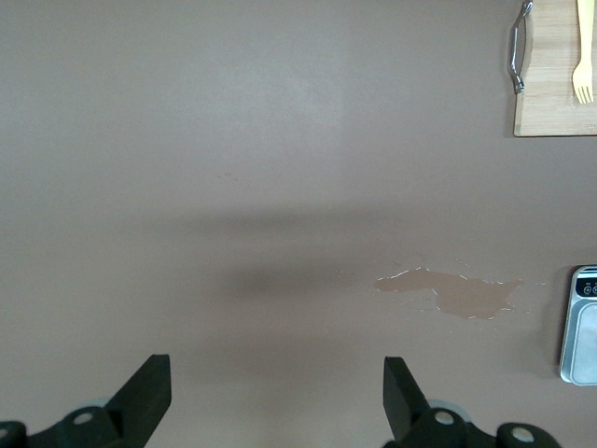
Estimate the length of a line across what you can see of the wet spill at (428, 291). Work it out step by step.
Real size ~ 21.9 cm
Opposite edges: (375, 285), (506, 300)
Apparent size = sqrt((506 - 375)**2 + (300 - 285)**2) = 132 px
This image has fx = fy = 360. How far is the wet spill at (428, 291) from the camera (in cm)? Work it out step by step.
Depth = focal length * real size / apparent size = 360 * 21.9 / 132 = 59.7 cm
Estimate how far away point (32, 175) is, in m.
0.508
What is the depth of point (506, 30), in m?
0.490
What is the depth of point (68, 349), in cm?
56.9
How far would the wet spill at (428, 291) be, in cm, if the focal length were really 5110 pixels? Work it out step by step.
Depth = focal length * real size / apparent size = 5110 * 21.9 / 132 = 847.8 cm
